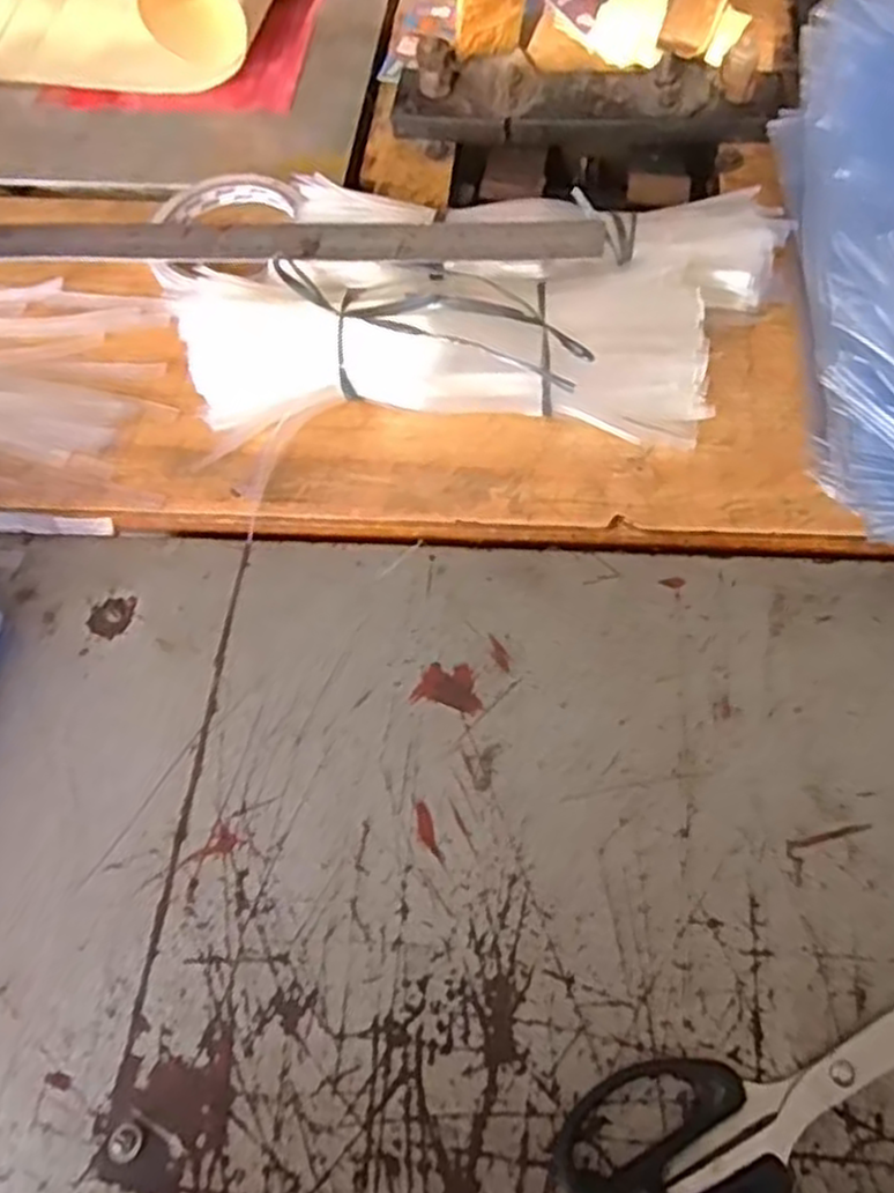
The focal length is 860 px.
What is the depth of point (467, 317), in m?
0.42
